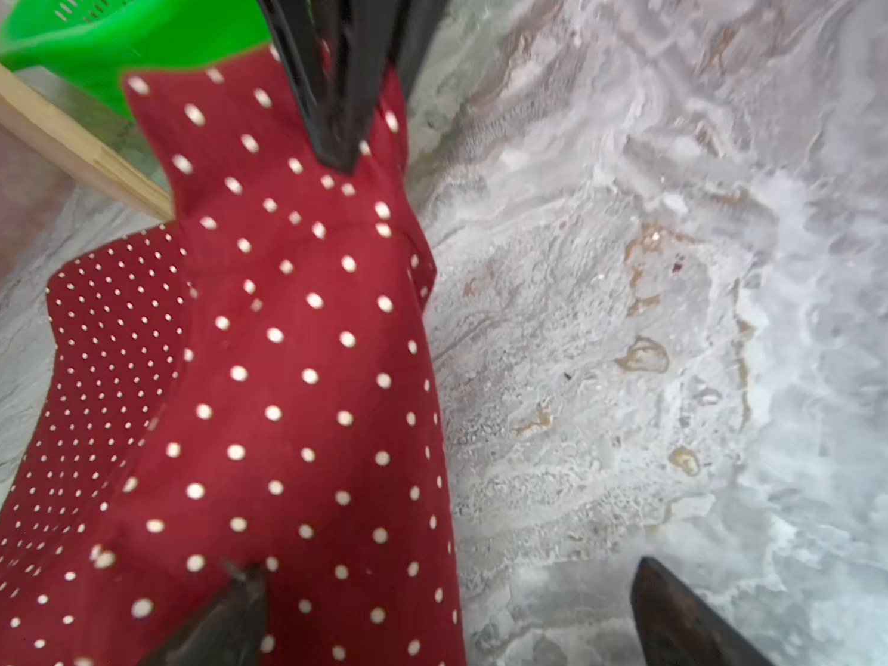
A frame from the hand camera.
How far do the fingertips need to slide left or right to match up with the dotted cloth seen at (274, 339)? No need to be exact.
left by 2 inches

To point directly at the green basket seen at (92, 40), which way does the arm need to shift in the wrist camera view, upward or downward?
up

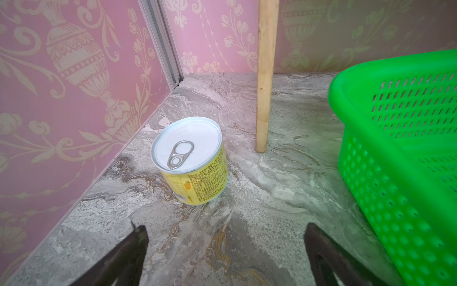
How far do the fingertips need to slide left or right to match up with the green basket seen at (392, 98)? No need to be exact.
right by 7 inches

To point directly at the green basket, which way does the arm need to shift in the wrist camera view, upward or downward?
up

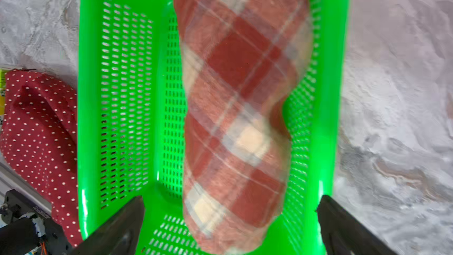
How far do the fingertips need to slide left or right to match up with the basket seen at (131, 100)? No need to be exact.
left by 5 inches

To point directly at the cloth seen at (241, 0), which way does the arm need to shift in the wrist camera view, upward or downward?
up

